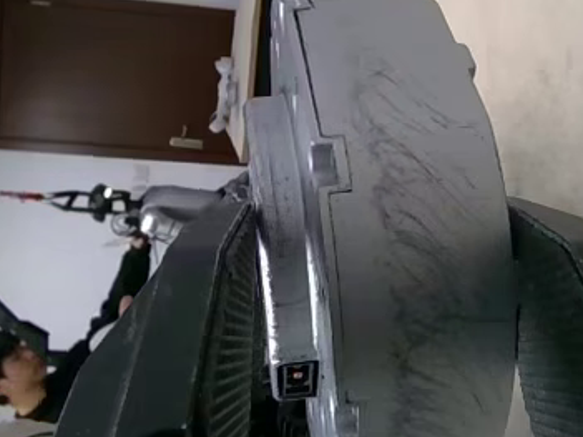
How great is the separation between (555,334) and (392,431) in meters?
0.029

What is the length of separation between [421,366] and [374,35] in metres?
0.050

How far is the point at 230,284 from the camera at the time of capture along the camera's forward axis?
82 millimetres

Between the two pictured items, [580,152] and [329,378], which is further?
[580,152]

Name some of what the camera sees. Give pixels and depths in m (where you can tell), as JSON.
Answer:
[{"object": "brown door", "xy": [107, 77]}, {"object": "lid", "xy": [303, 250], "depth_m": 0.099}, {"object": "person", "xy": [0, 374]}]

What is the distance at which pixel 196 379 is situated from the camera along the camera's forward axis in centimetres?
6.6

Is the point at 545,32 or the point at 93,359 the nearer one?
the point at 93,359

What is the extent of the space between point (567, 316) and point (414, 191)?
2.5 centimetres

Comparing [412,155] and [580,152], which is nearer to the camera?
[412,155]

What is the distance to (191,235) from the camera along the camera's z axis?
86mm

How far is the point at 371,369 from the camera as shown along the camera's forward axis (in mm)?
93

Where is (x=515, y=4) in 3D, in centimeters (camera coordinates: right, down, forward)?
(9.6, -9.1, 27.0)

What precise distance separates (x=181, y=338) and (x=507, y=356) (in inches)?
1.85

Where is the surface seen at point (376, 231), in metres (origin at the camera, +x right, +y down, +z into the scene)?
(0.011, 0.002, 0.089)

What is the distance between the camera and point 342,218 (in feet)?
0.292

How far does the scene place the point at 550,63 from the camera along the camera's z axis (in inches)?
9.47

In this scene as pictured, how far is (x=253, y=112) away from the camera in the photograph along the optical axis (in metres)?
0.110

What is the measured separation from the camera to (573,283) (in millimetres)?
75
